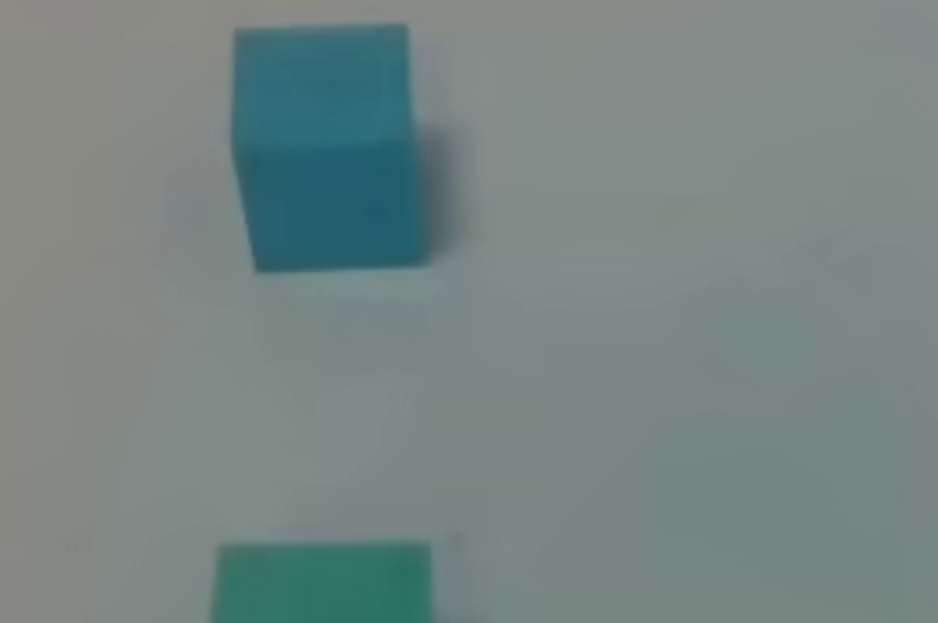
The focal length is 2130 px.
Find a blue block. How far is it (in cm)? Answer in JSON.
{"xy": [323, 96], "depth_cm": 48.2}
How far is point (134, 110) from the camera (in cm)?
54.5
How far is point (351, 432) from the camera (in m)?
0.479
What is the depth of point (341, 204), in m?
0.491
